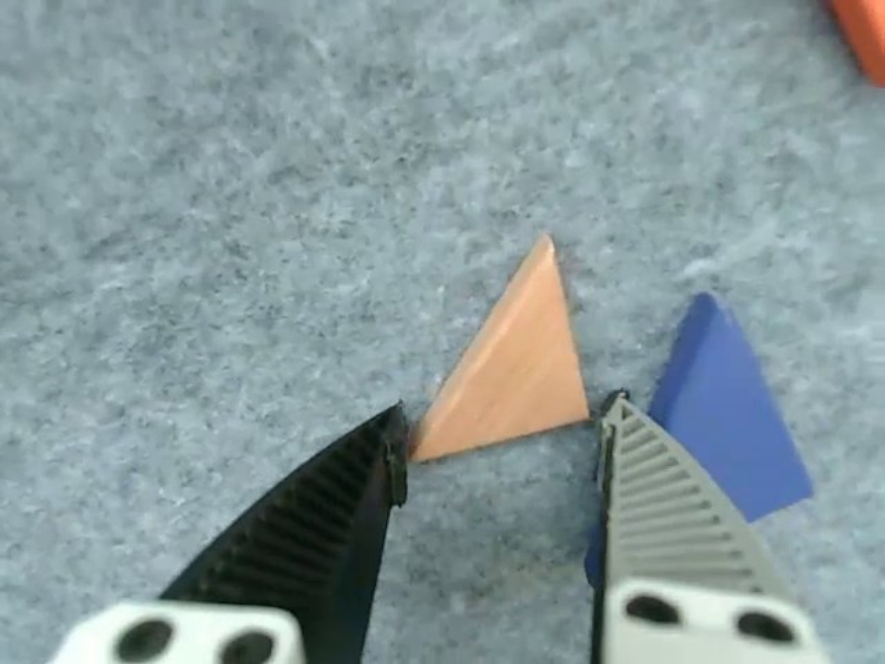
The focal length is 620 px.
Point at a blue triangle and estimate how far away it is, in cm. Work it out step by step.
Pixel: (726, 408)
Opposite edges: (678, 331), (761, 516)
Apparent span = sqrt((761 - 678)^2 + (516 - 331)^2) = 203 px
True span ≈ 3.5 cm
Distance from the camera = focal length * true span / apparent span = 620 * 3.5 / 203 = 10.7 cm
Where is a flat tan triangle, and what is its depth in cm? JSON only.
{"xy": [509, 364], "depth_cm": 10.6}
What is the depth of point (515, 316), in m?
0.103
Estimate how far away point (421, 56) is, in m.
0.094
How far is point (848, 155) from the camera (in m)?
0.100
